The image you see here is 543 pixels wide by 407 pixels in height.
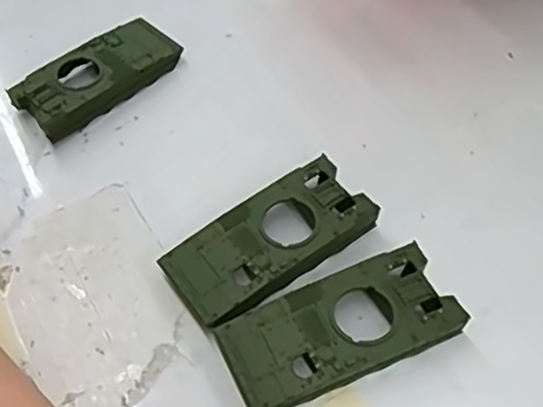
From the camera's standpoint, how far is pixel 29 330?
1.029 ft

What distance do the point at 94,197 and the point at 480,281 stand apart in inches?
8.14

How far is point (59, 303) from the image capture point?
322 millimetres

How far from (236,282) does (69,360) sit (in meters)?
0.090

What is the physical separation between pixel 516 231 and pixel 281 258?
0.416 ft

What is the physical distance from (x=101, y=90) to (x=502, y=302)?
0.810 feet

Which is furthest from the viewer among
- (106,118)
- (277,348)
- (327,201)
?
(106,118)

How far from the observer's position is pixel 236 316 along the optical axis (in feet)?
1.017

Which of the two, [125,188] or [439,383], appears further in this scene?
[125,188]

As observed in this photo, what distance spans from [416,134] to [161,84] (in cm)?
15.8

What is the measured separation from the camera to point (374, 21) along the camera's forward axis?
453mm

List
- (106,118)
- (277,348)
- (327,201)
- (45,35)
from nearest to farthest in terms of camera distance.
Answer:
(277,348)
(327,201)
(106,118)
(45,35)

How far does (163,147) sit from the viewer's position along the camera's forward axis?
384 millimetres

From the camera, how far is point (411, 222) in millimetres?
357

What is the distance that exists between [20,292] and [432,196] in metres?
0.226

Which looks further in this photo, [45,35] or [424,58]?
[45,35]

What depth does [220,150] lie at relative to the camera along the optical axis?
14.78 inches

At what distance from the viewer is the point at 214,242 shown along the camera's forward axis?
0.330 meters

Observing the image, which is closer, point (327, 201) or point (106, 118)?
point (327, 201)

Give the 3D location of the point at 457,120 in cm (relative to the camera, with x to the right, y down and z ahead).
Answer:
(10.5, -4.7, 40.2)

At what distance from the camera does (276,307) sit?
1.009 feet

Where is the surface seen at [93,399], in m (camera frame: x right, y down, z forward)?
(-0.083, 0.092, 0.295)

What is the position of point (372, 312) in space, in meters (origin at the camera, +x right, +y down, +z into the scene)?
(0.047, 0.053, 0.326)
